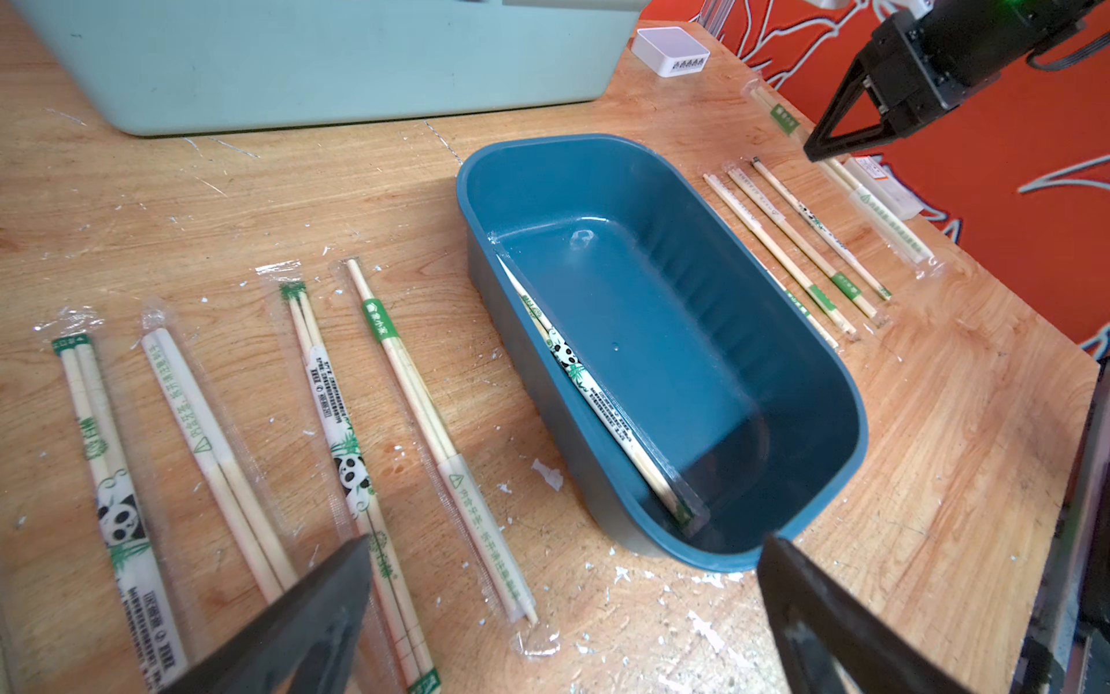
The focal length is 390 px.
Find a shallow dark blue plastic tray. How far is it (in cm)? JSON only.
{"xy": [657, 295], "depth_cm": 29.5}
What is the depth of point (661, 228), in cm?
29.3
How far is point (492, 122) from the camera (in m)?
0.35
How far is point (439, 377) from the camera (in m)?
0.22
